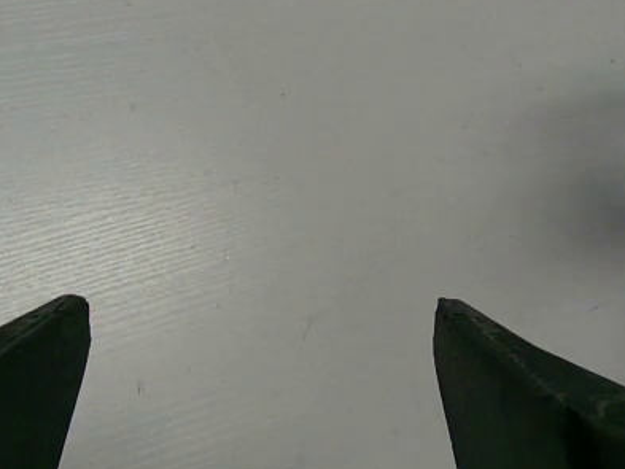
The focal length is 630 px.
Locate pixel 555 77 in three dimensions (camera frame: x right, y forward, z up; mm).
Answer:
(178, 467, 115)

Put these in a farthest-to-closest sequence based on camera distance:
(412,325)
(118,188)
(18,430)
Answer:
(412,325) → (118,188) → (18,430)

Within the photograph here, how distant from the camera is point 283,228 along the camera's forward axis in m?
0.358

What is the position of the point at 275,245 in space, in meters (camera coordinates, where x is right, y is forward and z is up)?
(-0.021, 0.354, -0.006)

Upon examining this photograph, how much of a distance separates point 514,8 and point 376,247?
226mm

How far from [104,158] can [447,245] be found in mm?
212

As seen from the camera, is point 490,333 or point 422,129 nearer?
point 490,333

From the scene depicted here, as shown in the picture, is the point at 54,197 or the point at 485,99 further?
the point at 485,99

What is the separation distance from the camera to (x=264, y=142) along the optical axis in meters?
0.367

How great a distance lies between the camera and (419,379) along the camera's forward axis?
0.366 meters

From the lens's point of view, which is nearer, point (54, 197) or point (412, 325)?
point (54, 197)

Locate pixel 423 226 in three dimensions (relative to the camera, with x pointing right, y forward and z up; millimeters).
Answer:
(69, 393, 5)

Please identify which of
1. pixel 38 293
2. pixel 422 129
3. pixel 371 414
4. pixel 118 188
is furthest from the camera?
pixel 422 129

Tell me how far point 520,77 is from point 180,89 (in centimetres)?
24.7

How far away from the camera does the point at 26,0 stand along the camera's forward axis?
334mm

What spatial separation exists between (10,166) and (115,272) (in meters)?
0.076

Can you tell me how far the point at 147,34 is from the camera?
1.167ft

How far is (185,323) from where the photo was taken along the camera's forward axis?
1.065 feet

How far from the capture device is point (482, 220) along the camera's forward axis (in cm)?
41.1

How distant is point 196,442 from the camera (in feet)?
1.024

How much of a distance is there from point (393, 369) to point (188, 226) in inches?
5.62

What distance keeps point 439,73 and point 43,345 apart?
1.188ft

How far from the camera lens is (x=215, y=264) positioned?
33.8cm
